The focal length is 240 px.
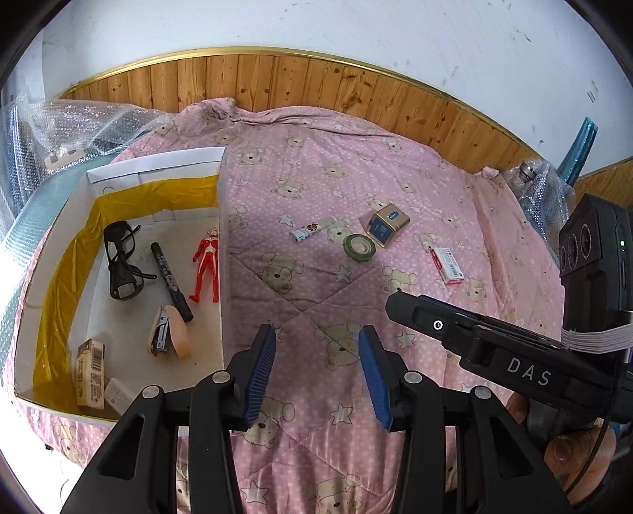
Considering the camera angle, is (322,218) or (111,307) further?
(322,218)

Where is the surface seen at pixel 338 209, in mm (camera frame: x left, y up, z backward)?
(-39, 102, -419)

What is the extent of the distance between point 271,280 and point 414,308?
0.688 feet

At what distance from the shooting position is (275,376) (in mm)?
241

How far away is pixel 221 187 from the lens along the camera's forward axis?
9.02 inches

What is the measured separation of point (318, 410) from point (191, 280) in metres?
0.218

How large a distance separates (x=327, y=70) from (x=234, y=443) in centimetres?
75.2

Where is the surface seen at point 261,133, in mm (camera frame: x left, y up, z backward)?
(136, 334, -525)

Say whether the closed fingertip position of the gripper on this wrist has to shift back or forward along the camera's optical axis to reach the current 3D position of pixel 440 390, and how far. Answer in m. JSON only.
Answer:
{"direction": "back", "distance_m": 0.063}

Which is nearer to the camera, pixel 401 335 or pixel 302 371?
pixel 302 371

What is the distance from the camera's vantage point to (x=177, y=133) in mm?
447

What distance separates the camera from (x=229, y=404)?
0.068 metres

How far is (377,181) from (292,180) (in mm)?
190

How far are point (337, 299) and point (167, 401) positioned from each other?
0.857ft

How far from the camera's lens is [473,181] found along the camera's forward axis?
63.1cm

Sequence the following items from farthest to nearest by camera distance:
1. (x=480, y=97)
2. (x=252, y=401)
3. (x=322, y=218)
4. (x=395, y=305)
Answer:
(x=480, y=97) > (x=322, y=218) > (x=395, y=305) > (x=252, y=401)

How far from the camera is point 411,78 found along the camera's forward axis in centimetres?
47.7

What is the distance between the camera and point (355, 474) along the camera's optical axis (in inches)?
7.24

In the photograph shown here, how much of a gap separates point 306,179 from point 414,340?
34.9 cm

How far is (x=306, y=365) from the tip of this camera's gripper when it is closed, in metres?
0.144

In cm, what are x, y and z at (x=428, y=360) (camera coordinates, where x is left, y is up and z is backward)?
(-14.8, -12.2, -28.0)

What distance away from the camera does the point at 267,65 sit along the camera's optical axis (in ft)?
1.492

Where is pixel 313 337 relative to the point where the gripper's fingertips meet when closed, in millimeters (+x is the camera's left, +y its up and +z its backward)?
(4, -46, -145)

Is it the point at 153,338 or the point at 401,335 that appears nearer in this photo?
the point at 153,338

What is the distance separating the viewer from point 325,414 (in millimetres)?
224

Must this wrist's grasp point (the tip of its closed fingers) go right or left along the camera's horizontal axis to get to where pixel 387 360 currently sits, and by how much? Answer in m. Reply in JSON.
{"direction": "right", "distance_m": 0.029}

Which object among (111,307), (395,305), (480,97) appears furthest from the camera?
(480,97)
